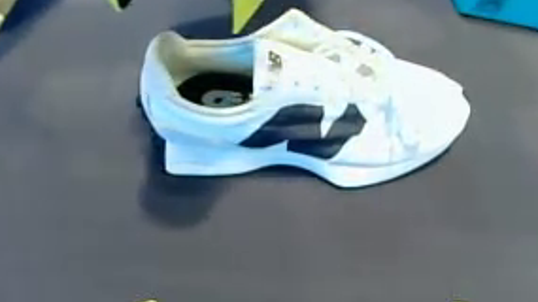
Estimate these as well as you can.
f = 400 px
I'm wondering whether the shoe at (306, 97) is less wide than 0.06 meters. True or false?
False.
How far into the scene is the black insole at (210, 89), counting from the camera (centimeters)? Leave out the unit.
33
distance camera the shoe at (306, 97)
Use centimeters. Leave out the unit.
28
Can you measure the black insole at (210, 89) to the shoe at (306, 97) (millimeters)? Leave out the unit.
99
